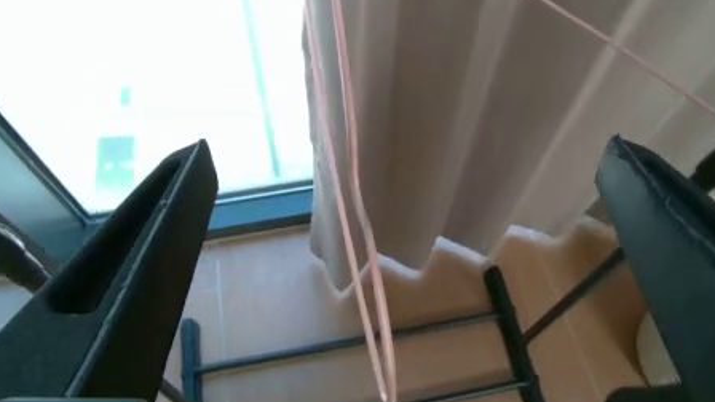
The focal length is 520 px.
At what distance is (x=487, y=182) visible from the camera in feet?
3.551

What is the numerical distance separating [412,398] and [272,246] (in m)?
0.522

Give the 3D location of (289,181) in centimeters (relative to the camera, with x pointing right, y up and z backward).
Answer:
(-18.9, 5.9, -147.4)

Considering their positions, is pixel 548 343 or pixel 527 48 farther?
pixel 548 343

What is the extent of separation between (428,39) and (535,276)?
2.718ft

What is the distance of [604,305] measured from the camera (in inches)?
50.85

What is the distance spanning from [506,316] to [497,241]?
0.614 ft

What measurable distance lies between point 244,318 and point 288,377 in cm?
18.2

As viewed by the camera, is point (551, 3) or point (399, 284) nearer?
point (551, 3)

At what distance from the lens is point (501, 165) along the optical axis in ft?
3.341

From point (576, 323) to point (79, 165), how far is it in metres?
1.288

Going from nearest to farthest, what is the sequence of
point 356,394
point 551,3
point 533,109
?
point 551,3, point 533,109, point 356,394

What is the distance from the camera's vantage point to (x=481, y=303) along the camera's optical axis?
1.300 meters

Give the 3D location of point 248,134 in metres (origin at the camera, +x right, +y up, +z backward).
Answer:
(-0.270, 0.167, -1.292)

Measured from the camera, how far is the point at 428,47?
2.448 ft

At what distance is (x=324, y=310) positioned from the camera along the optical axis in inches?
51.07

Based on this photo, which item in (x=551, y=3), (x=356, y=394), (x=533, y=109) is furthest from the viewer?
(x=356, y=394)

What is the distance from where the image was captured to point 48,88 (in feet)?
3.528

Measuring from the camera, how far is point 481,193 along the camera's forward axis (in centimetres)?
112.1

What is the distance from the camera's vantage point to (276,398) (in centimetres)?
117.8

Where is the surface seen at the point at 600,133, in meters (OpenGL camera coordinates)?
(0.494, 0.138, -1.027)

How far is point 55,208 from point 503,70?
3.575 ft
